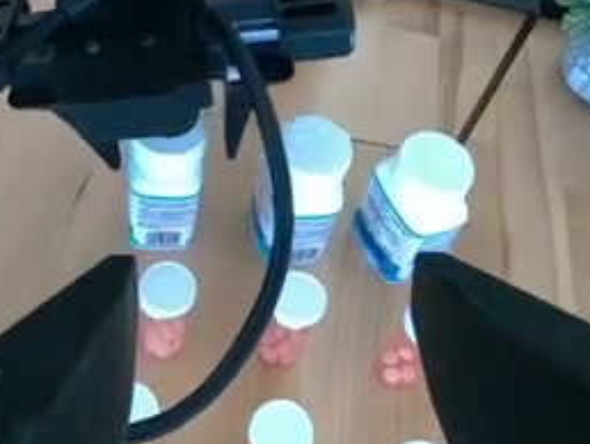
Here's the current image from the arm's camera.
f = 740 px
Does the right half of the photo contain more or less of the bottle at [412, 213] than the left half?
more
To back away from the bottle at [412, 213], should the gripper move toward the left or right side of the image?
left
